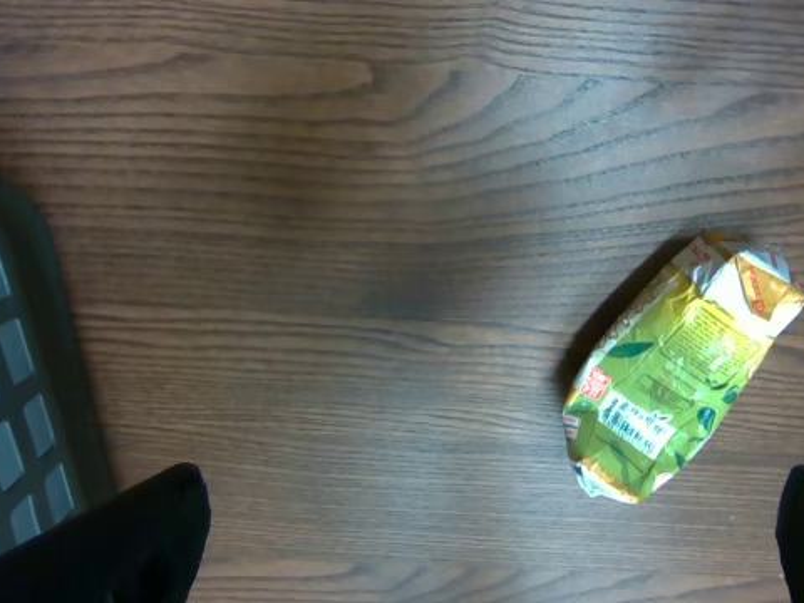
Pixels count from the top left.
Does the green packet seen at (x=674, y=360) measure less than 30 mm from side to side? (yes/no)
no
